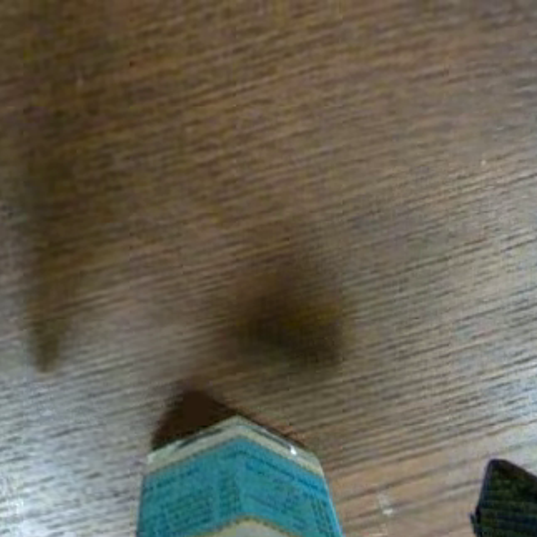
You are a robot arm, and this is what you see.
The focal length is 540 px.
Find the gripper displacement, left-right and up-down in the camera view, that aligns it with the teal label. Answer in cm. Reply in plain English.
Translate 0.0 cm right and 0.1 cm up.
